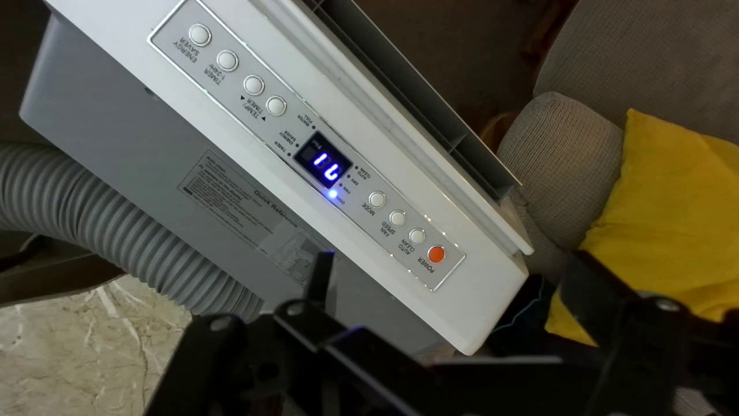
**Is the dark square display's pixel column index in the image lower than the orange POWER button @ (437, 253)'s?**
Yes

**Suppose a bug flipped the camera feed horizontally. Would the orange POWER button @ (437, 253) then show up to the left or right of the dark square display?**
Left

